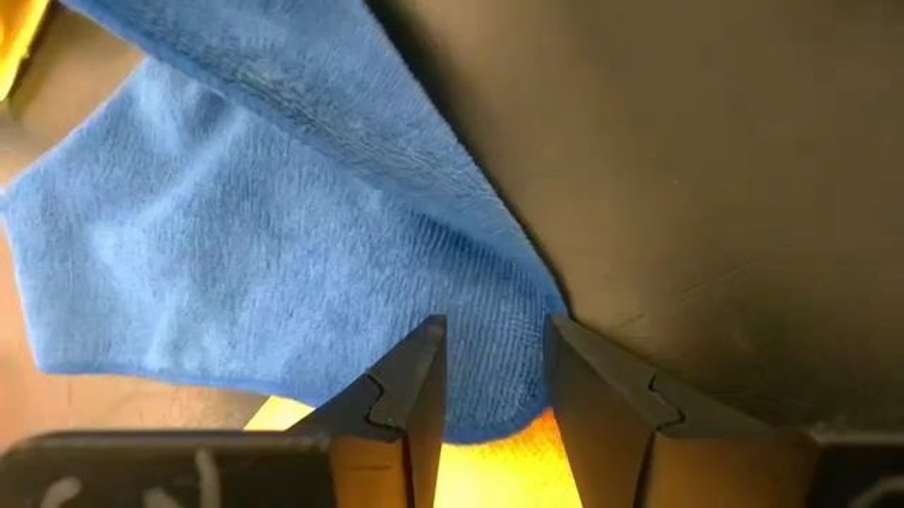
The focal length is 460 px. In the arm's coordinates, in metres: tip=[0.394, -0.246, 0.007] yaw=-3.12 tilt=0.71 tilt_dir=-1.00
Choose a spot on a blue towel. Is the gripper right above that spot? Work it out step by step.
Blue towel: pixel (262, 216)
Going straight down, the gripper lands at: (505, 340)
Gap right in the image ≈ -0.086 m
Gap up in the image ≈ 0.045 m
Image right, in the arm's axes = (cos(yaw), sin(yaw)) = (cos(-3.12), sin(-3.12)) = (-1.000, -0.022)
Image up, in the arm's axes = (-sin(yaw), cos(yaw)) = (0.022, -1.000)
Move = gap right × image right + gap up × image up = -0.086 × (-1.000, -0.022) + 0.045 × (0.022, -1.000) = (0.087, -0.043) m
New position = tip + move = (0.394, -0.246) + (0.087, -0.043) = (0.481, -0.289) m
Distance to move = √(0.087² + (-0.043)²) = 0.097 m
Lined up (within 0.02 m)? 0.097 ≥ 0.02, so no
